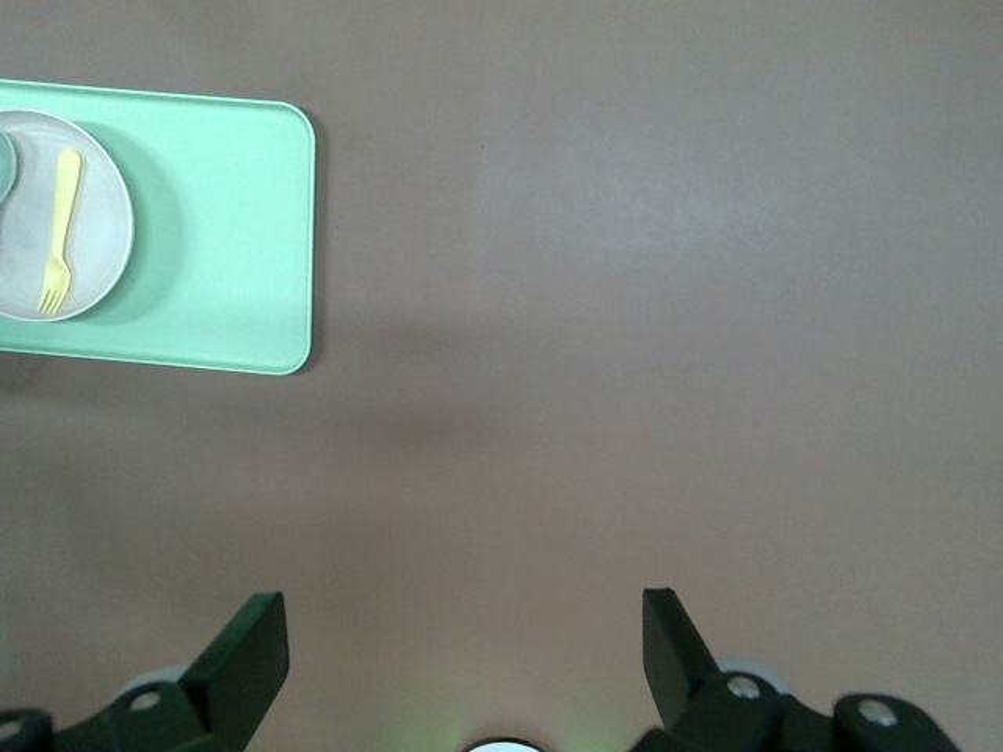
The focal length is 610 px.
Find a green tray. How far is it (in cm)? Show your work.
Position in the image: (213, 290)
Edge pixels: (143, 362), (165, 95)
Size in pixels = √((165 − 143)² + (362 − 95)²) = 268 px
Real size ≈ 26.8 cm
Distance = focal length × real size / size in pixels = 610 × 26.8 / 268 = 61.0 cm
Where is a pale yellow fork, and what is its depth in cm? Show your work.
Position in the image: (71, 163)
Edge pixels: (51, 316), (73, 149)
Size in pixels = √((73 − 51)² + (316 − 149)²) = 168 px
Real size ≈ 16.8 cm
Distance = focal length × real size / size in pixels = 610 × 16.8 / 168 = 61.0 cm
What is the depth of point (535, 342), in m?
0.61
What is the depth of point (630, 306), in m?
0.60
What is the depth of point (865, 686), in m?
0.67
